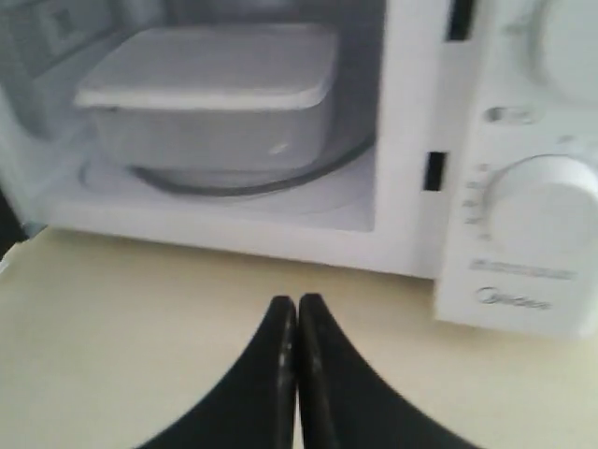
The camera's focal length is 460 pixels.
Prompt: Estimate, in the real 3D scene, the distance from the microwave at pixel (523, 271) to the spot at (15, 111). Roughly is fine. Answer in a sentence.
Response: The direct distance between the microwave at pixel (523, 271) and the spot at (15, 111) works out to 362 mm.

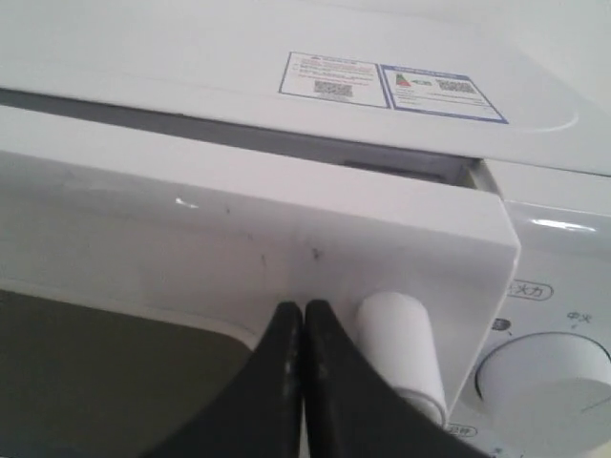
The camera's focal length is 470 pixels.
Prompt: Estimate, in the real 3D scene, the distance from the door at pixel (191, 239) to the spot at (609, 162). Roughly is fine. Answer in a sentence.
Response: The direct distance between the door at pixel (191, 239) and the spot at (609, 162) works out to 144 mm.

